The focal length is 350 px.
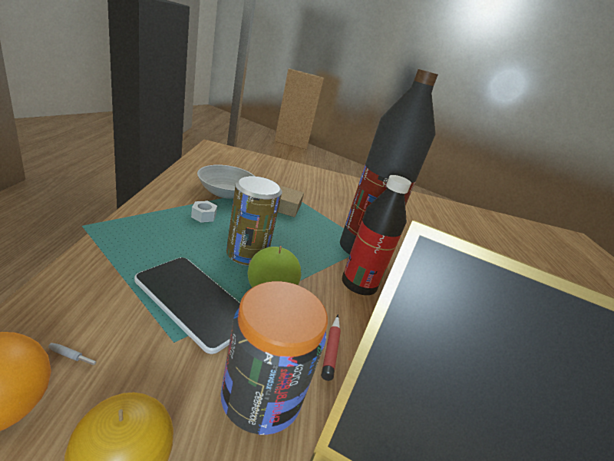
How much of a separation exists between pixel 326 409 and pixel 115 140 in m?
1.44

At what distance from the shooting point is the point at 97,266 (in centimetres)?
45.0

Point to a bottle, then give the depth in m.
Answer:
[377, 238], 0.481 m

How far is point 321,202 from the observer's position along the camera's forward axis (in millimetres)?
786

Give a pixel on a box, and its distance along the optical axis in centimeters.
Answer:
(290, 201), 67.9 centimeters

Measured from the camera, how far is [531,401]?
259mm

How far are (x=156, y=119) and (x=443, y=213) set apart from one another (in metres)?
1.26

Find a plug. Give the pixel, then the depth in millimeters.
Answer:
(70, 353), 334 millimeters

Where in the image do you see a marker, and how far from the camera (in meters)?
(331, 351), 0.403 meters

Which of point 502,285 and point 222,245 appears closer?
point 502,285

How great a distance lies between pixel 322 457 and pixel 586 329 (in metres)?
0.23

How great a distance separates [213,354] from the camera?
0.38 meters

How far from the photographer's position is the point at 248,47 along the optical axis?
6.530 ft

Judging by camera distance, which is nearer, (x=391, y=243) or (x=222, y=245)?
(x=391, y=243)

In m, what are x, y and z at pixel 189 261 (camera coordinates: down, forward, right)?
(0.044, 0.489, -0.165)

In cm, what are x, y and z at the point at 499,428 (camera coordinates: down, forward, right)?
(15.1, 26.5, 14.7)

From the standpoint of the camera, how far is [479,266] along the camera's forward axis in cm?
26.5

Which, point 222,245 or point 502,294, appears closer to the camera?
point 502,294

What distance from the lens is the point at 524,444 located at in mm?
261

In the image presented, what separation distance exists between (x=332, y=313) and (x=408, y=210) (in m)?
0.47

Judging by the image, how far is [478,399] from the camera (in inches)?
10.56
